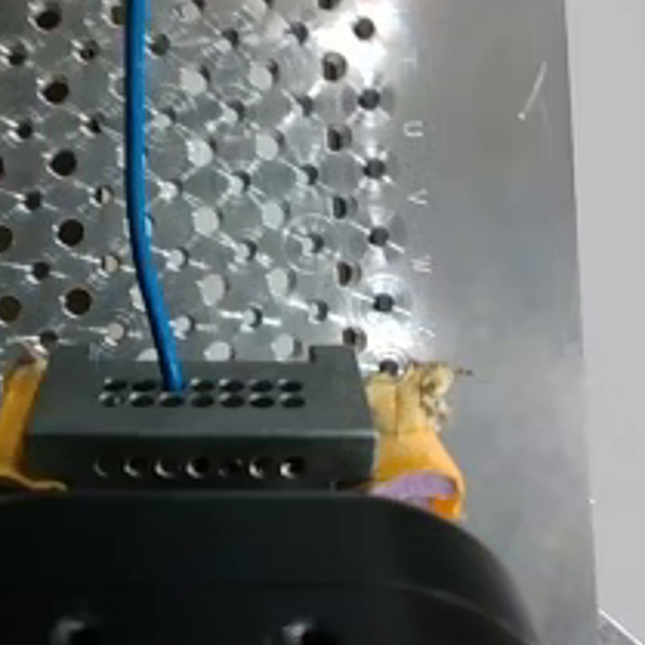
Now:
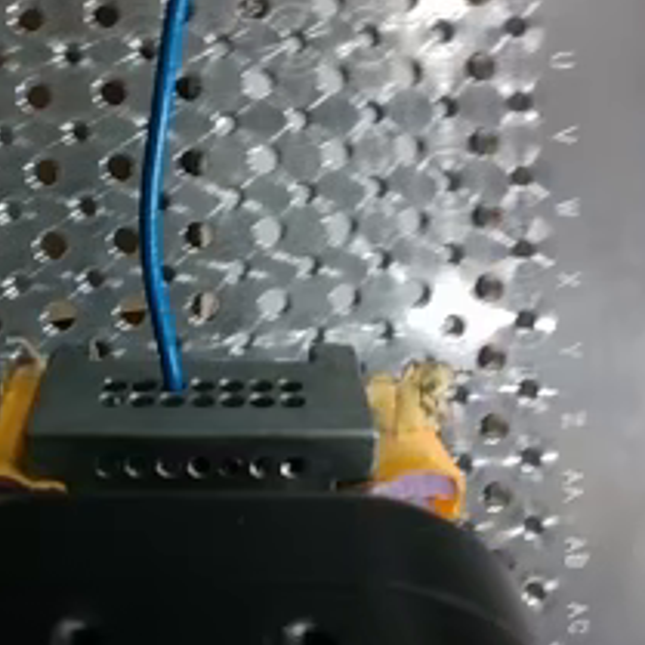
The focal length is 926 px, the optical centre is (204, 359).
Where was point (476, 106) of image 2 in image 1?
[331, 162]
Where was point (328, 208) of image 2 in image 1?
[195, 260]
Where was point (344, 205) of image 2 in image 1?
[210, 257]
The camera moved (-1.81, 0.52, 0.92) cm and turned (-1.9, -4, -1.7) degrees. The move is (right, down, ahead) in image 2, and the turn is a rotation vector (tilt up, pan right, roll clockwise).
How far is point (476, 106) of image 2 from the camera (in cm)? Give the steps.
In image 1: (331, 162)
Lens distortion: small
Corrected for the turn = (331, 162) rotated by (1.9, 4, 1.7) degrees = (405, 132)
Shift in x = 405 - 476 = -71 px
Pixels from centre = 405 - 204 = 201 px
Depth = (focal length * move right - pixels from centre * move ahead) / shift = (926 * (-1.81) - 201 * 0.92) / (-71) = (-1676.06 - 184.92) / (-71) = -1860.98 / (-71) = 26.2 cm
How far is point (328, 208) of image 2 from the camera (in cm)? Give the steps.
In image 1: (195, 260)
Lens distortion: small
Corrected for the turn = (195, 260) rotated by (1.9, 4, 1.7) degrees = (263, 229)
Shift in x = 263 - 328 = -65 px
Pixels from centre = 263 - 204 = 59 px
Depth = (focal length * move right - pixels from centre * move ahead) / shift = (926 * (-1.81) - 59 * 0.92) / (-65) = (-1676.06 - 54.28) / (-65) = -1730.34 / (-65) = 26.6 cm
